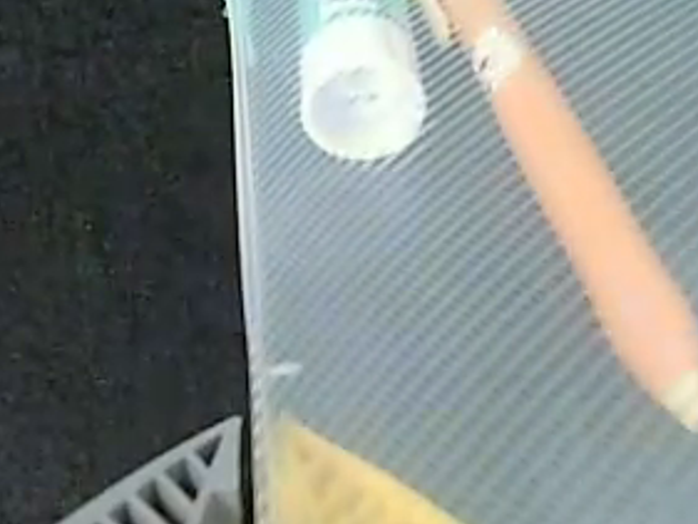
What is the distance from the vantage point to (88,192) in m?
0.22

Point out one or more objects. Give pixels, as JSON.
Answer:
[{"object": "orange pen", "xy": [570, 180]}]

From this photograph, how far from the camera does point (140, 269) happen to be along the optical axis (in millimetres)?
224

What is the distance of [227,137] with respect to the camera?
0.713 feet

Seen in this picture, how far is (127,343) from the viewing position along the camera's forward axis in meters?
0.23

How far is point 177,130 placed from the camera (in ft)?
0.71

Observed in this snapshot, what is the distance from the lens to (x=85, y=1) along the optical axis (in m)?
0.21

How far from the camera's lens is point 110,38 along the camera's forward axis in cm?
21.3

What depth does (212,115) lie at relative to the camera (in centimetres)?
21.7
